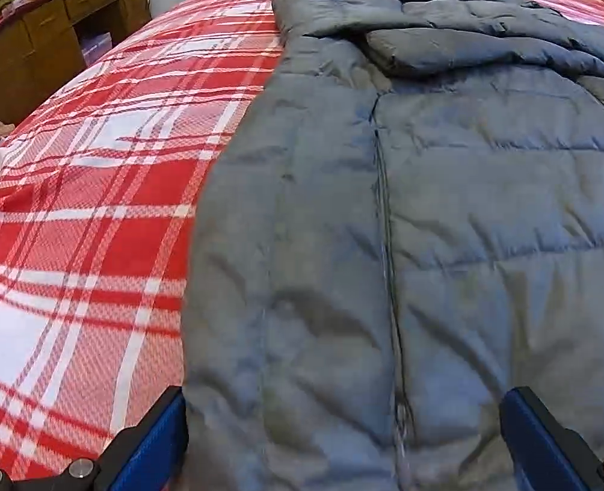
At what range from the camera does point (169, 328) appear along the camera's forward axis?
0.142 metres

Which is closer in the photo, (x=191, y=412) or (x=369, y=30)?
(x=191, y=412)

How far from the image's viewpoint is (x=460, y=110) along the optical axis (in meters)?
0.174

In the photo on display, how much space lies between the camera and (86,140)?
0.241 meters

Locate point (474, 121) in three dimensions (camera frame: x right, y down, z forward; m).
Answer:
(0.086, -0.066, 0.167)

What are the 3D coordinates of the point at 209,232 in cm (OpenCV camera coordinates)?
(-3.3, -0.5, 12.8)

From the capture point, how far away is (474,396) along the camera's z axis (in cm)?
9.2

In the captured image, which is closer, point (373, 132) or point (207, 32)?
point (373, 132)

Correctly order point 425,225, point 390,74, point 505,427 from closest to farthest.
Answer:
point 505,427 < point 425,225 < point 390,74

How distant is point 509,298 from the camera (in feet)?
0.351

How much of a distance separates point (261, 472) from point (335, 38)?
0.261 meters

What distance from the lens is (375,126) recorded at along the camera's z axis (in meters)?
0.172

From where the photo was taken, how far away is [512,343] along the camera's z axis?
99mm

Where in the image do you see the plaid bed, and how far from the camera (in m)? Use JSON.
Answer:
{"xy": [42, 257], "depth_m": 0.177}

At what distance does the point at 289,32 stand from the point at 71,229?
213 mm

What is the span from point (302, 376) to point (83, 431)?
0.326ft

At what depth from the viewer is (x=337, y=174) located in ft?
0.476

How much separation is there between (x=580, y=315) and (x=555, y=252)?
0.028m
